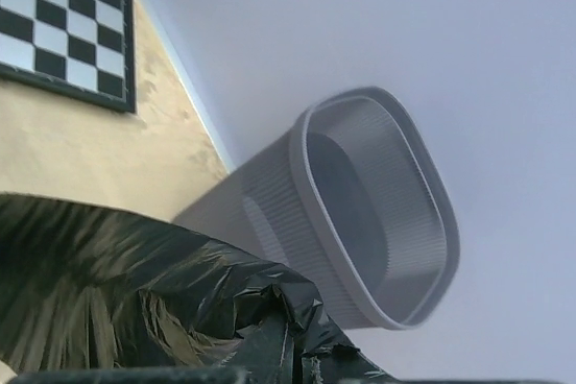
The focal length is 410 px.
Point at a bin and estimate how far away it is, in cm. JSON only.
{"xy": [342, 202], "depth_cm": 60.2}
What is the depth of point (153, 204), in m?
0.565
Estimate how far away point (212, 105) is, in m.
0.672
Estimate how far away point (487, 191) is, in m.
0.501
